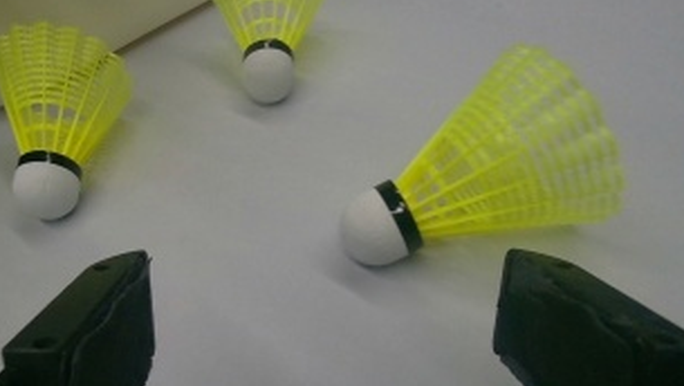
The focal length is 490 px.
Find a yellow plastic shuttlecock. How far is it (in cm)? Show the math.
Location: (63, 79)
Edges: (53, 26), (80, 183)
Size in pixels = √((80 - 53)² + (183 - 26)²) = 159 px
Actual size ≈ 7.1 cm
Distance = focal length × actual size / size in pixels = 490 × 7.1 / 159 = 21.9 cm
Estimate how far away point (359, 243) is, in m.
0.17
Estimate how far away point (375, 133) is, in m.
0.23
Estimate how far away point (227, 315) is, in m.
0.17
